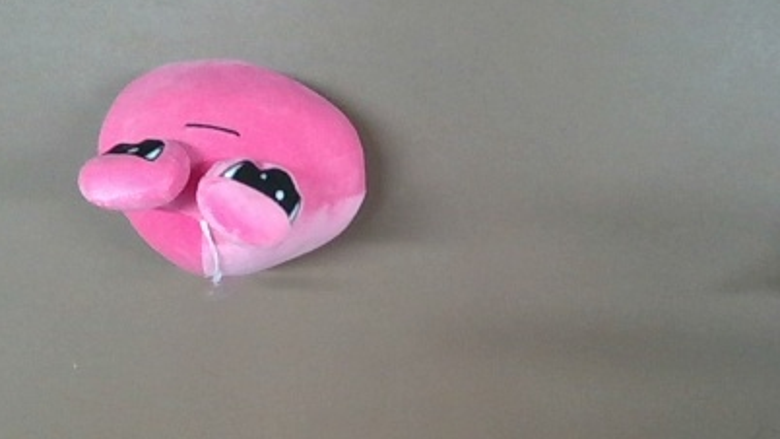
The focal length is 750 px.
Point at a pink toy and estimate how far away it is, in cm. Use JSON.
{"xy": [235, 168], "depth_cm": 40.7}
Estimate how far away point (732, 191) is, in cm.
56.0
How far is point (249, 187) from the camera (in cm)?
40.1
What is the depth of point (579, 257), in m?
0.58
